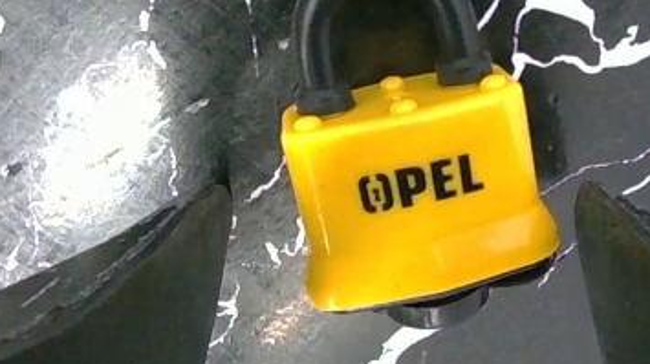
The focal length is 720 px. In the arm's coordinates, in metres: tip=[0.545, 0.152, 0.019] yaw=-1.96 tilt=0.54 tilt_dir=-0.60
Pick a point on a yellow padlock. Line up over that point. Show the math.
Yellow padlock: pixel (425, 214)
Spot straight below the gripper: (401, 183)
Gap right in the picture ~ 0.002 m
Gap up in the picture ~ 0.006 m (as if seen from straight overhead; perspective puts the point's pixel below the landing spot)
Picture right, in the arm's axes = (cos(yaw), sin(yaw)) = (cos(-1.96), sin(-1.96)) = (-0.379, -0.925)
Picture up, in the arm's axes = (-sin(yaw), cos(yaw)) = (0.925, -0.379)
Move = gap right * picture right + gap up * picture up = 0.002 * (-0.379, -0.925) + 0.006 * (0.925, -0.379) = (0.005, -0.004) m
Target = tip + move = (0.545, 0.152) + (0.005, -0.004) = (0.550, 0.148) m
Distance to move = sqrt(0.005**2 + (-0.004)**2) = 0.006 m
Already lined up (within 0.02 m)? 0.006 < 0.02, so yes
